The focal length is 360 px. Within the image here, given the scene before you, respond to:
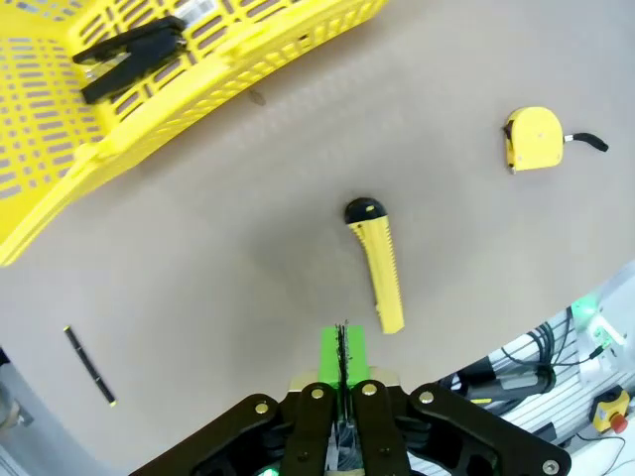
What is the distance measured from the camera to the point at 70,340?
40.1 centimetres

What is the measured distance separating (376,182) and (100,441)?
1.979 feet

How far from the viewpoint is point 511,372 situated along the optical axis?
518 mm

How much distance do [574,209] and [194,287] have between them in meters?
0.41

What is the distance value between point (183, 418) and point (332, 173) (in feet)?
1.24

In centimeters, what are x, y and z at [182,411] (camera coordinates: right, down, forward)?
(-18.0, 22.7, 42.3)

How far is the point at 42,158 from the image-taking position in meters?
0.22

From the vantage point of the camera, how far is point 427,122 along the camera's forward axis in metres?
0.30

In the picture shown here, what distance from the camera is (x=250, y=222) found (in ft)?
1.11

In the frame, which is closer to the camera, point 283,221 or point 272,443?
point 272,443

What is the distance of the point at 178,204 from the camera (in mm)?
338

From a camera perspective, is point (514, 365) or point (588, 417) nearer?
point (514, 365)

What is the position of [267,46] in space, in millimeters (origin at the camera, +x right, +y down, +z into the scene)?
(-20, -81, 133)

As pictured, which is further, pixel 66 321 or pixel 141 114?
pixel 66 321

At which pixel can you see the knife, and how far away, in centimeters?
(377, 269), 33.4 centimeters

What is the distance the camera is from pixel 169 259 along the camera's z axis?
0.36m

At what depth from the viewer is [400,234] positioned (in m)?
0.33

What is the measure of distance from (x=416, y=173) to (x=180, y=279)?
10.28 inches
